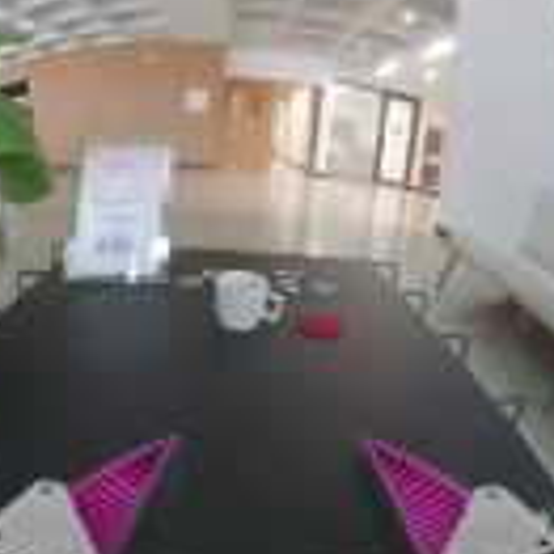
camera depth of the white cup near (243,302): 24.3 in.
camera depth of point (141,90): 264.1 in.
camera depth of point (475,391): 21.1 in.
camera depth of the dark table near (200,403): 17.7 in.
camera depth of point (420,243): 139.4 in.
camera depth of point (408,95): 274.9 in.
